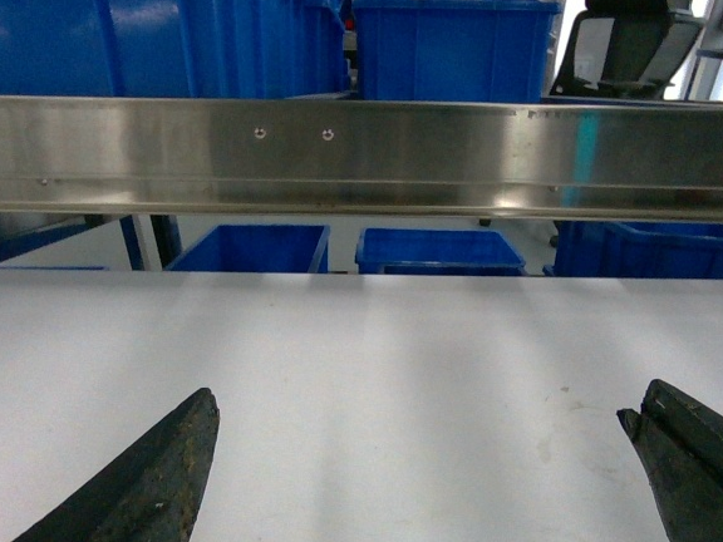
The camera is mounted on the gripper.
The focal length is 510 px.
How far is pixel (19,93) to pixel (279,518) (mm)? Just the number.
400
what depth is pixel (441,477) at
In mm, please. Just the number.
317
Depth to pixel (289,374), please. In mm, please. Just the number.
407
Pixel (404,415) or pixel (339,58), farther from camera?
pixel (339,58)
